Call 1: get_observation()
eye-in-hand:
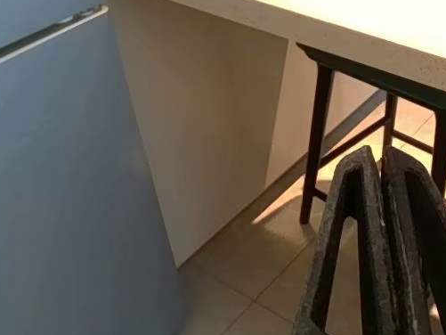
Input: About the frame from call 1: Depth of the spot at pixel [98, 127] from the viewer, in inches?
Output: approximately 37.4 inches
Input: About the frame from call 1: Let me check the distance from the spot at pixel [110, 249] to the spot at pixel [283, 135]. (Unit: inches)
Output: approximately 23.5 inches
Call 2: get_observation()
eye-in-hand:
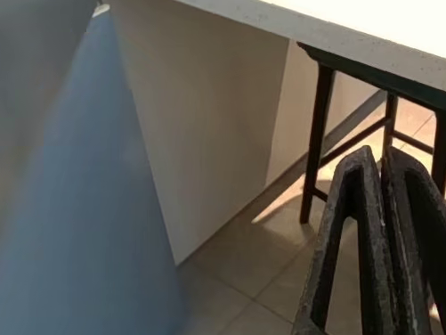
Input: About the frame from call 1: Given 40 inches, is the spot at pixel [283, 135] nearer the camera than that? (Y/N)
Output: N
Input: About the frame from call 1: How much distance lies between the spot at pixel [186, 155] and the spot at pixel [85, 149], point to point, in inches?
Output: approximately 13.0 inches
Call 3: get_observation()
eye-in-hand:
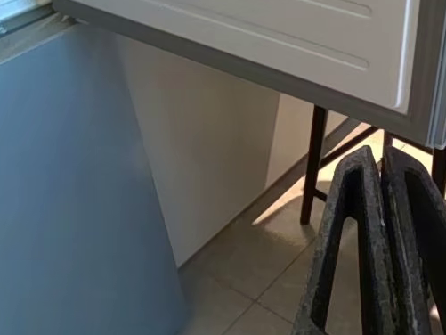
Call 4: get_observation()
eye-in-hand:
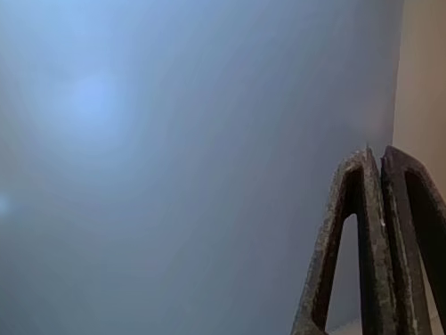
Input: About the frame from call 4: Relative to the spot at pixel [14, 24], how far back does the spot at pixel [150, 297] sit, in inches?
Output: approximately 10.2 inches
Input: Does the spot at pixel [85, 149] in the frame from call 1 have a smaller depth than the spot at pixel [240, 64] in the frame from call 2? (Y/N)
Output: Y
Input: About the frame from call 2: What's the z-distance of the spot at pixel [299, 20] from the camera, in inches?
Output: approximately 26.8 inches
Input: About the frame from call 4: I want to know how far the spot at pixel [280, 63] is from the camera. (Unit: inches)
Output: approximately 26.9 inches
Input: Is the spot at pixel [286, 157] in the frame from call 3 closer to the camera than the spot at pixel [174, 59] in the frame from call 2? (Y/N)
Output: N
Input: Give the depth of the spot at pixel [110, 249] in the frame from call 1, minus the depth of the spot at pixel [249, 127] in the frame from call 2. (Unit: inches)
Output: -12.1 inches
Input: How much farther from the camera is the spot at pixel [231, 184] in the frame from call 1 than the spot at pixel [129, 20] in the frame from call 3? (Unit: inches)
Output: 26.0 inches
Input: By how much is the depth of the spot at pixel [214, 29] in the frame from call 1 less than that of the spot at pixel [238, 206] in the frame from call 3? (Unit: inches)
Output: 12.1 inches
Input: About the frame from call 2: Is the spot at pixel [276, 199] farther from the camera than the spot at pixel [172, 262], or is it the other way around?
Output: the spot at pixel [276, 199]
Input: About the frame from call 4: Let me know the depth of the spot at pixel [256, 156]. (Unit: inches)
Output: approximately 29.4 inches
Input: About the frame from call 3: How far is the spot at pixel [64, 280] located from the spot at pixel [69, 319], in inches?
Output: approximately 3.4 inches
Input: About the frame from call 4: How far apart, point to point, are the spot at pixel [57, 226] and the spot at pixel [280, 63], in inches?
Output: approximately 12.3 inches
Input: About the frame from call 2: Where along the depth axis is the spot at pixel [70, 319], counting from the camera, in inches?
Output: approximately 42.0 inches
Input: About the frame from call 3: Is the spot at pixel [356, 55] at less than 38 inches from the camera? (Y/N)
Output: Y
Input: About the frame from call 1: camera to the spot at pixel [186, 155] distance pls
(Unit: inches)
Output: approximately 49.1 inches
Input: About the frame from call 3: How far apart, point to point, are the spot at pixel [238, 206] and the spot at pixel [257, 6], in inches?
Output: approximately 36.1 inches
